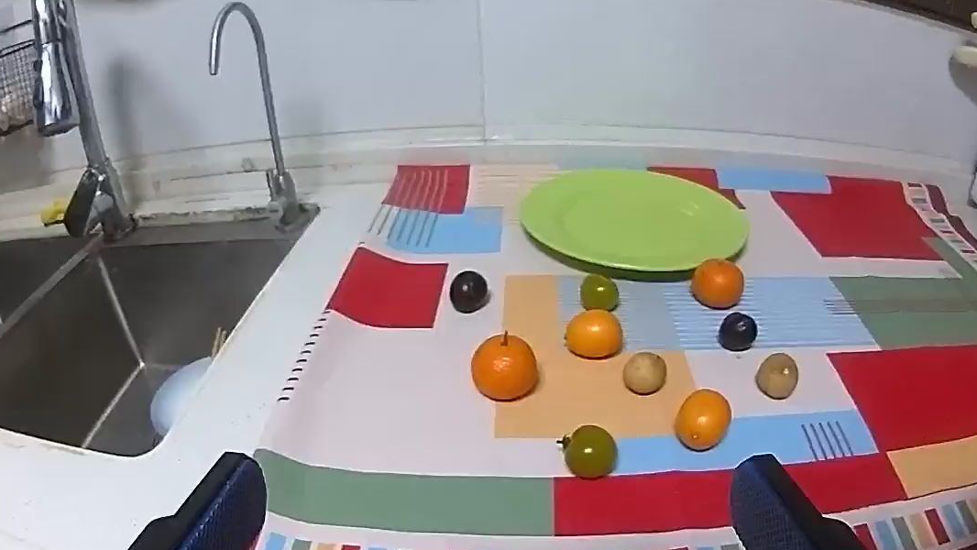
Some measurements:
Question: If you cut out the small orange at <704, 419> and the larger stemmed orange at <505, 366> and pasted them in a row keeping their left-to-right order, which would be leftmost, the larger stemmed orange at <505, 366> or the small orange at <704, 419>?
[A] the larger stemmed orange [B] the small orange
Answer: A

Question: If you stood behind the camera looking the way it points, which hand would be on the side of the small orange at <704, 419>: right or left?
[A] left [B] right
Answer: B

